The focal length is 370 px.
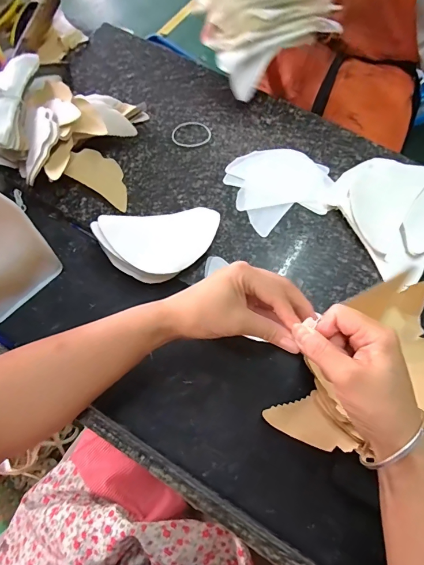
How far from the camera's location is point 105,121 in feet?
1.643

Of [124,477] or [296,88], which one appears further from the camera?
[296,88]

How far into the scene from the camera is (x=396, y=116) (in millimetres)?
713

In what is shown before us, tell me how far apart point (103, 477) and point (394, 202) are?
19.90 inches

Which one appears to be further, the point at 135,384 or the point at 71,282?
the point at 71,282

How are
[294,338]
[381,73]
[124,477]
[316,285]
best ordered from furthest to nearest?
[381,73] > [316,285] > [124,477] > [294,338]

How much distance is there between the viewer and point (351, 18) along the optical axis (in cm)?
61.4

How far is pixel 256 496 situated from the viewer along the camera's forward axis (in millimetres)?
390

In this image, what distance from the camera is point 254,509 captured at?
38.4 cm

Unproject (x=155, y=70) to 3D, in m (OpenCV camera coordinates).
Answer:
(-0.090, -0.334, 0.605)

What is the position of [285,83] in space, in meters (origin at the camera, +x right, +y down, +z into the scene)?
(0.135, -0.364, 0.710)

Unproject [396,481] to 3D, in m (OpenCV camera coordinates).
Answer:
(0.131, 0.142, 0.256)

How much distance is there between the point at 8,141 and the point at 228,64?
301 millimetres

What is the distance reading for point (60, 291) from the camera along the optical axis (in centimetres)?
47.2

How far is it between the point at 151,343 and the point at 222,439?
168 mm

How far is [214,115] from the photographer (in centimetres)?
57.6

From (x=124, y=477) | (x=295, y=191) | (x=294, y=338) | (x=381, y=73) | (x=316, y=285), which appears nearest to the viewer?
(x=294, y=338)

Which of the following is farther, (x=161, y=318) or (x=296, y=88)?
(x=296, y=88)

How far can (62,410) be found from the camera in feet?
0.961

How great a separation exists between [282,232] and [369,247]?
11.3cm

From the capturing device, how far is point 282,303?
0.313 m

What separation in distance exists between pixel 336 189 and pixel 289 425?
1.050 feet

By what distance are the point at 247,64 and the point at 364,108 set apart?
0.962 ft
